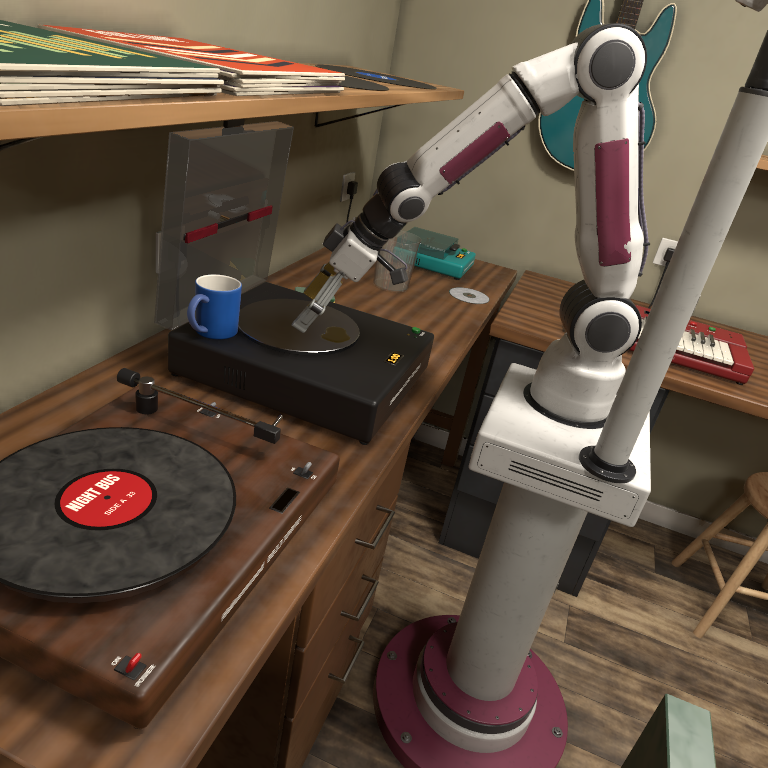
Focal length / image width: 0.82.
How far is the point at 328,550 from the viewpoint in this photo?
864 millimetres

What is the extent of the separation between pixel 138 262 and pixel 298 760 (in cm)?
106.1

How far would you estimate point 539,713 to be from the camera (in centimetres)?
155.8

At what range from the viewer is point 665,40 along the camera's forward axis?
5.736 ft

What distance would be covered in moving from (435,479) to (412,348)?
122.3 centimetres

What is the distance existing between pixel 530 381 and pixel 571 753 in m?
0.954

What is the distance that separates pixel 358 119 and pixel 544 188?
2.069 feet

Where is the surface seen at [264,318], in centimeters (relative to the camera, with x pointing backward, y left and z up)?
(-123.5, 23.2, 12.7)

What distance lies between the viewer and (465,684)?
1455mm

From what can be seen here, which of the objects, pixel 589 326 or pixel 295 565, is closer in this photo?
pixel 295 565

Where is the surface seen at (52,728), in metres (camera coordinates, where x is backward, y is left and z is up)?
(-0.600, 0.312, -0.324)

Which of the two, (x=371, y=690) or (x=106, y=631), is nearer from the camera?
(x=106, y=631)

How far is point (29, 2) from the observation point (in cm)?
83.6

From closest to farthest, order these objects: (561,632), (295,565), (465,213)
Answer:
(295,565) < (561,632) < (465,213)

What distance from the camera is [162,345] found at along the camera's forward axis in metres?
1.279

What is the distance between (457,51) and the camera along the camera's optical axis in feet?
6.501

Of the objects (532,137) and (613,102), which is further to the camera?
(532,137)

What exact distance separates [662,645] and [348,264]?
154.6 centimetres

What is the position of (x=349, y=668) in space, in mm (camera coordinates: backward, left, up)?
(-1250, 68, -558)

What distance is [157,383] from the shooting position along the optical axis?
115.3 centimetres

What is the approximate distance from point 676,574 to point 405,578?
3.135 ft

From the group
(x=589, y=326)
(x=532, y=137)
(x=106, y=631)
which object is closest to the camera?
(x=106, y=631)

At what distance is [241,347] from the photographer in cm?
113.6
